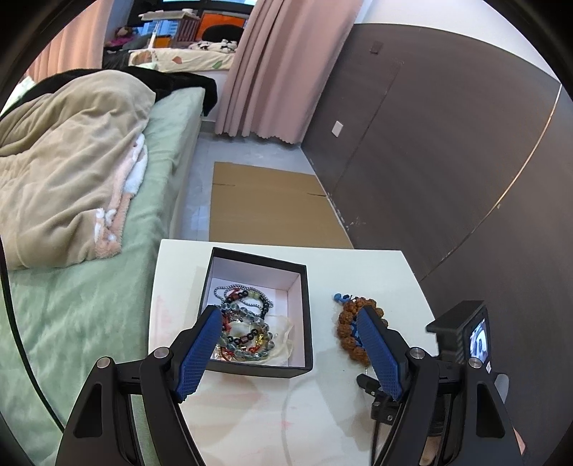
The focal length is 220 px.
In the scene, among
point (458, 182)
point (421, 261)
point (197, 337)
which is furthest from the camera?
point (421, 261)

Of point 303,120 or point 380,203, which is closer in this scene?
point 380,203

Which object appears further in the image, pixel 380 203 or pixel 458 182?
pixel 380 203

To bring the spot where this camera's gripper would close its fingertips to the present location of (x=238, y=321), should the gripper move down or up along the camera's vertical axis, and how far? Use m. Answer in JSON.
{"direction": "down", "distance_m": 0.042}

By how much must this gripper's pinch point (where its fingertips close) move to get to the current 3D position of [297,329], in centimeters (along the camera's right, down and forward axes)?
(1.0, 4.9, 8.9)

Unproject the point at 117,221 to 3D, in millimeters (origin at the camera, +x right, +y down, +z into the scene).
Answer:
(-250, -41, 251)

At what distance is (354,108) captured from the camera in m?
1.050

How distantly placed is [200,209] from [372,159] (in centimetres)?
84.6

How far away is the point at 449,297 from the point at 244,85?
1.558m

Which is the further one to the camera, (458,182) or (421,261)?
(421,261)

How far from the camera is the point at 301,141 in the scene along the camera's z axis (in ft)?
5.362

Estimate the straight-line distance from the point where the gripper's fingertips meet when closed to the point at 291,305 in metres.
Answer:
0.128

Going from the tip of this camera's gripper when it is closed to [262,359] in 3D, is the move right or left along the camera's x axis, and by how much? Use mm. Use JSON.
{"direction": "left", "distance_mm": 26}

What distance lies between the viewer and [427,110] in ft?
2.040

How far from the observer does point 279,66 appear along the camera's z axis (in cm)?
107.5

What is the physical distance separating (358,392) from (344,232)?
0.986 metres

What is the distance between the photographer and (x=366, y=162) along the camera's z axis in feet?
3.268

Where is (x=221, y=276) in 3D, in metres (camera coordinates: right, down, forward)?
(-0.081, 0.032, 0.256)

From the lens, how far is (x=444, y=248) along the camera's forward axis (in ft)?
2.021

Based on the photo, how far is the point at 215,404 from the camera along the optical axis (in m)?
0.169

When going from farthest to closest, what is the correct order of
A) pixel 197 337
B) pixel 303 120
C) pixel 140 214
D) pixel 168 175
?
pixel 303 120 → pixel 168 175 → pixel 140 214 → pixel 197 337

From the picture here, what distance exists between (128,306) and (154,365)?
197 millimetres

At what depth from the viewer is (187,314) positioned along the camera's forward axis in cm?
22.1

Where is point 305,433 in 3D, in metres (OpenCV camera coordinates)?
(0.018, 0.195, 0.173)

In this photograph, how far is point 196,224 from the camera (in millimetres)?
874

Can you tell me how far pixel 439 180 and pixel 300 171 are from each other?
38.05 inches

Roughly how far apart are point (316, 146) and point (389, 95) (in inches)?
27.99
